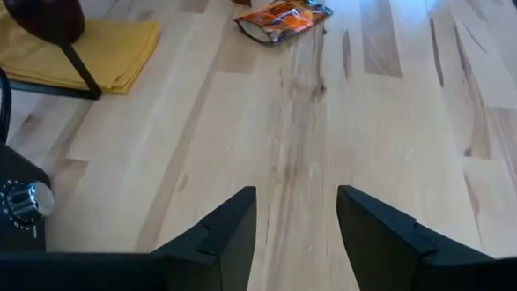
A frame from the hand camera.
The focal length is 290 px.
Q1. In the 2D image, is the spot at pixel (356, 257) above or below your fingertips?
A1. Below

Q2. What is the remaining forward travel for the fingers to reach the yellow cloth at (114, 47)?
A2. Roughly 27.0 centimeters

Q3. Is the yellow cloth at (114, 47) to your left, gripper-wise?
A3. Yes

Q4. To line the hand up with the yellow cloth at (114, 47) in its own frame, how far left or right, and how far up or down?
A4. 19.4 centimeters to the left / 5.9 centimeters up

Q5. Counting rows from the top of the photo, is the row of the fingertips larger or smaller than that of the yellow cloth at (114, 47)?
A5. Larger

